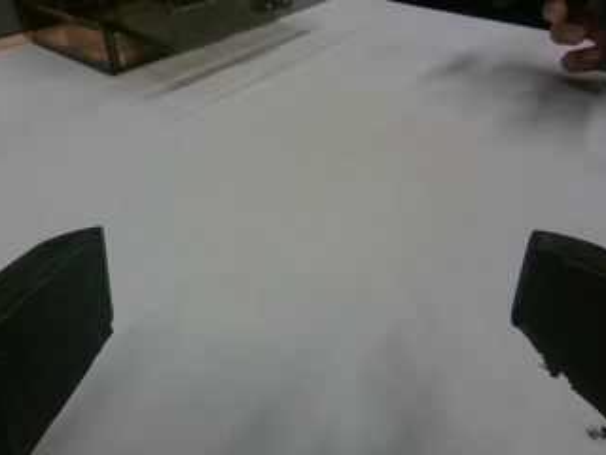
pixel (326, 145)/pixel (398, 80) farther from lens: pixel (398, 80)
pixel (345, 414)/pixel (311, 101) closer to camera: pixel (345, 414)
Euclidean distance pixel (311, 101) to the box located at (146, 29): 13.1 cm
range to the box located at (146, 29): 28.6 cm
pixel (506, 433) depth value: 14.0 cm
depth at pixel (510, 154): 28.4 cm
